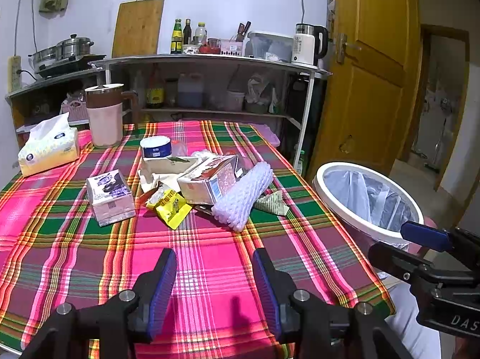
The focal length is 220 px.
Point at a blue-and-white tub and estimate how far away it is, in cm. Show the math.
Position in the image: (156, 147)
Edges: (141, 148), (171, 145)
Apparent size = sqrt((171 - 141)^2 + (148 - 145)^2) = 30 px
True size: about 4.4 cm
Depth = focal length * true size / apparent size = 220 * 4.4 / 30 = 32.3 cm
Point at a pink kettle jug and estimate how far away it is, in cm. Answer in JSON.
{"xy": [105, 115], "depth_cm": 39.5}
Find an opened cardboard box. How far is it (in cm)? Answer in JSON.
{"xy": [212, 179], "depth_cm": 24.7}
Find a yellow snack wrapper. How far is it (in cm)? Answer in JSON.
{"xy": [170, 206], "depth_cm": 25.5}
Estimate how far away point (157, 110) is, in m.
1.221
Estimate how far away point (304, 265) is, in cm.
21.3
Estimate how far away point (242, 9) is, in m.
1.015
